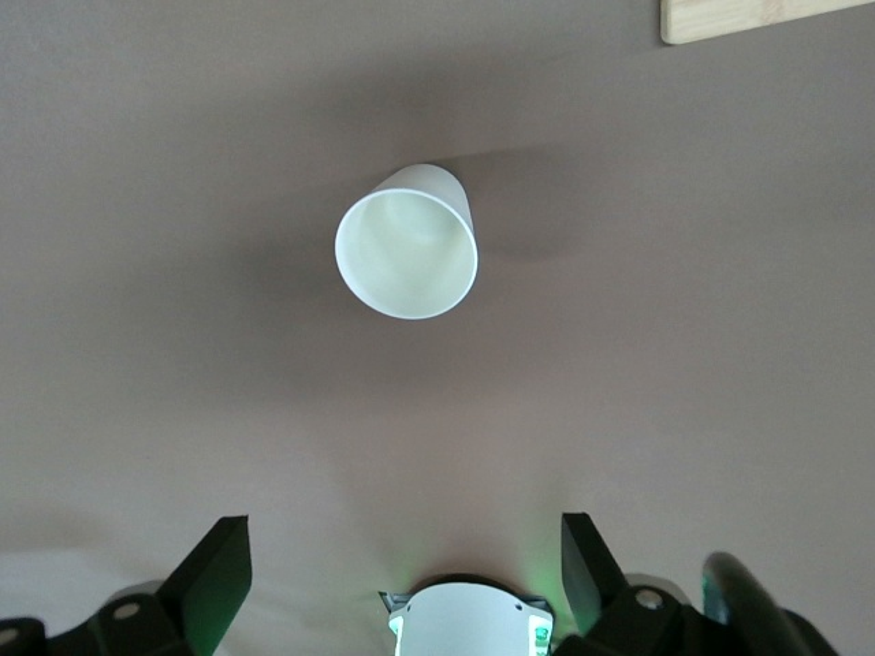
Compared with the jaws, the cup at (x=405, y=246) is off to the left.
The forward distance from the fingertips along the approach axis to the cup at (x=405, y=246) is 19.9 centimeters.
In my own camera frame, to point at the cup at (x=405, y=246) I have to go up.
